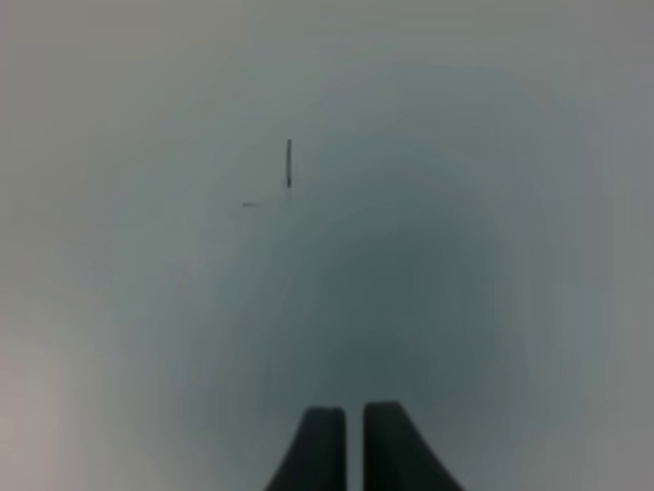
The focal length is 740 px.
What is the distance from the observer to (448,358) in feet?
1.07

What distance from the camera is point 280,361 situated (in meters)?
0.31

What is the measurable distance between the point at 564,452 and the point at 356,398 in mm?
99

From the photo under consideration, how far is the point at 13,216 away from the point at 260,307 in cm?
10.4

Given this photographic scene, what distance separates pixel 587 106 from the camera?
0.36 m

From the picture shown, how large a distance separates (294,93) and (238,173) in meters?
0.04

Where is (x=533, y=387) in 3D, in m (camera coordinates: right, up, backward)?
(0.092, -0.064, -0.332)

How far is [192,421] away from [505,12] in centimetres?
23.4

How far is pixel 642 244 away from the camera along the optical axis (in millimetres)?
354

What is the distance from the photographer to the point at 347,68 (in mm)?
333

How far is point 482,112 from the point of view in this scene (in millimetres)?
344

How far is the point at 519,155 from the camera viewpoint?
0.35 metres

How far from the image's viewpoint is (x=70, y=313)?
29.4 cm

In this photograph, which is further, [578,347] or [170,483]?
[578,347]

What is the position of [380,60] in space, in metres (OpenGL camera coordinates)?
(0.024, 0.084, -0.337)

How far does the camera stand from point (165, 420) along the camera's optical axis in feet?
0.97

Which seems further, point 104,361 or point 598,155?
point 598,155

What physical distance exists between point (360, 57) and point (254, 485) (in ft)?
0.63

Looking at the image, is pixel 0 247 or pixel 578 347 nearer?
pixel 0 247

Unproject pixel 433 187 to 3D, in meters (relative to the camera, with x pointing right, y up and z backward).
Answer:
(0.048, 0.026, -0.335)

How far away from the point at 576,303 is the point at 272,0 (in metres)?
0.19
